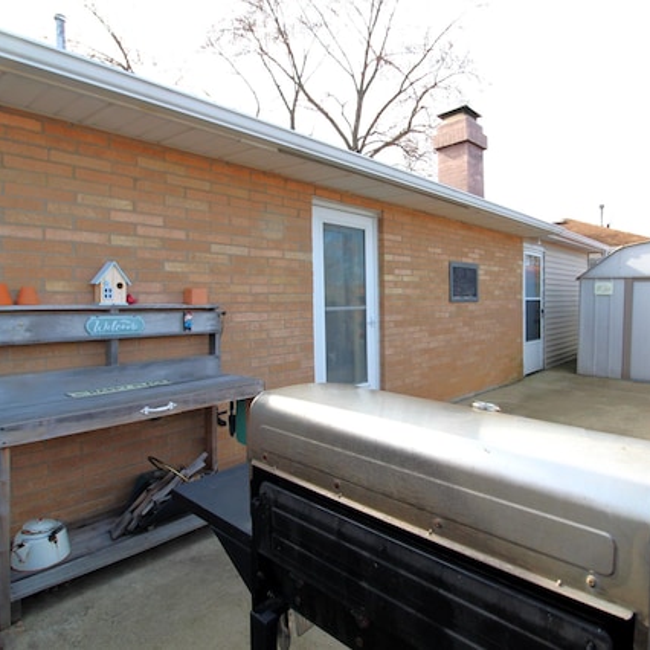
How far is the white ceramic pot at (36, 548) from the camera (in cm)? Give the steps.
Edges: (11, 545), (70, 545)
Actual span ≈ 31.7 cm
Span in the image = 70 − 11 = 59 px
Focal length ≈ 460 px
Distance = focal length × actual span / span in the image = 460 × 31.7 / 59 = 247.2 cm
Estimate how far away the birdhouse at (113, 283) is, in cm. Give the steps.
Edges: (111, 260), (111, 305)
Actual span ≈ 28.7 cm
Span in the image = 305 − 260 = 45 px
Distance = focal length × actual span / span in the image = 460 × 28.7 / 45 = 293.4 cm
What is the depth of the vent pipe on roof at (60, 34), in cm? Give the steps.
Edges: (60, 13), (60, 50)
Actual span ≈ 25.0 cm
Span in the image = 50 − 13 = 37 px
Distance = focal length × actual span / span in the image = 460 × 25.0 / 37 = 310.8 cm
